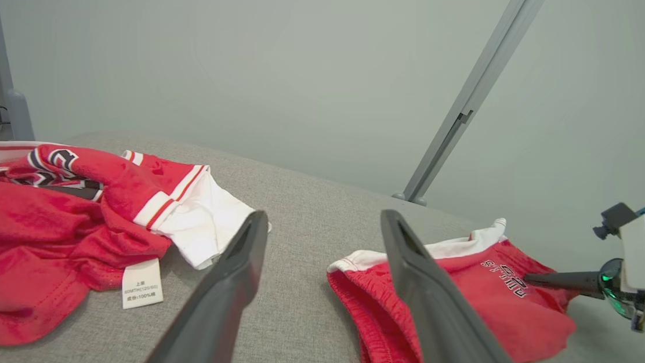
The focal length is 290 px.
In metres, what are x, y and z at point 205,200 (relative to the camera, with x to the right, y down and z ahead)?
(-0.118, 0.019, 0.293)

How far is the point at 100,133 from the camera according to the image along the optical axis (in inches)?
15.66

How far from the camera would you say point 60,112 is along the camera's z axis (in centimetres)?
65.4

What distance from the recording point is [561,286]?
314 mm

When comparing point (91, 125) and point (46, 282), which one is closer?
point (46, 282)

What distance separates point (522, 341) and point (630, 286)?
12.9 cm

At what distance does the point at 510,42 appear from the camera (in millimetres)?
599

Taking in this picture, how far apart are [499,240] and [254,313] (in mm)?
338

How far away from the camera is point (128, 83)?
24.47 inches

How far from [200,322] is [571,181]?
1.03 metres

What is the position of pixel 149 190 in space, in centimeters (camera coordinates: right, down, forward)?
(-13.7, 0.7, 23.0)

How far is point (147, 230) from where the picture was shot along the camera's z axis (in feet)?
0.70

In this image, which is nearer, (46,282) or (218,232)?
(46,282)

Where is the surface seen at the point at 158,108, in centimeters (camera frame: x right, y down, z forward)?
(-37.1, -16.6, 65.2)

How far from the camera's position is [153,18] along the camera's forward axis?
555 millimetres

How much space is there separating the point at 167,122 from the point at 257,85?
0.23 m

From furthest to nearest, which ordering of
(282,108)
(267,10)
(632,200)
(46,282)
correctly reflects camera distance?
(632,200), (282,108), (267,10), (46,282)

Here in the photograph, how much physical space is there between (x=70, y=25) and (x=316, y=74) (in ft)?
1.65

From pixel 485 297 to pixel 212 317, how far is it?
282 mm

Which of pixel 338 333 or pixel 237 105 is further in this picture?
pixel 237 105

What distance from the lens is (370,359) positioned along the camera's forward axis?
211mm

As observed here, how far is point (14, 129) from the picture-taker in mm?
655

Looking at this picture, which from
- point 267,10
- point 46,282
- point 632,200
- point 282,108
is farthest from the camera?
point 632,200
